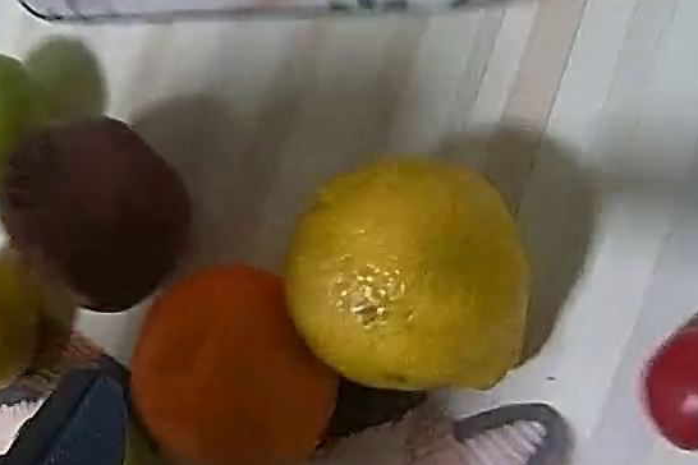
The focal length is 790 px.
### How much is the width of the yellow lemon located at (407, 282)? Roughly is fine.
The yellow lemon located at (407, 282): about 6 centimeters.

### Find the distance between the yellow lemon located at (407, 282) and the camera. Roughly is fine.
17 centimeters, roughly.

